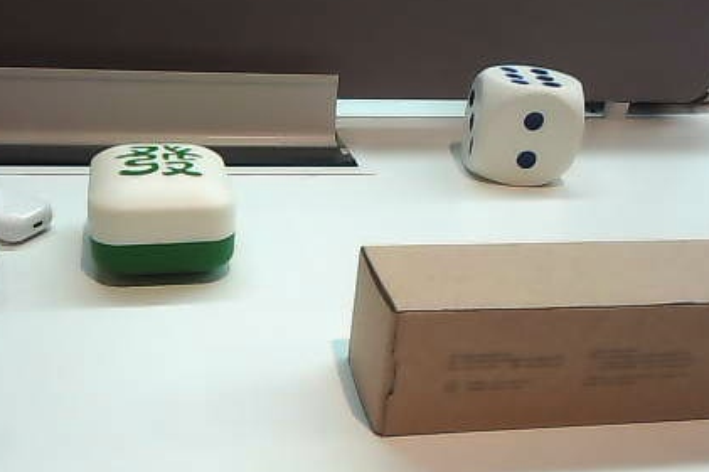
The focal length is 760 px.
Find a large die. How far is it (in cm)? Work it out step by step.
Pixel: (526, 110)
Edge pixels: (517, 183), (530, 66)
Apparent size = √((530 - 517)² + (183 - 66)²) = 118 px
Physical size ≈ 10.1 cm
Distance from the camera = focal length × physical size / apparent size = 760 × 10.1 / 118 = 65.1 cm
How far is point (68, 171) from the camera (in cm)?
61.1
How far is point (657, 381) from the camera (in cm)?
36.2
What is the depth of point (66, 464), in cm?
32.7
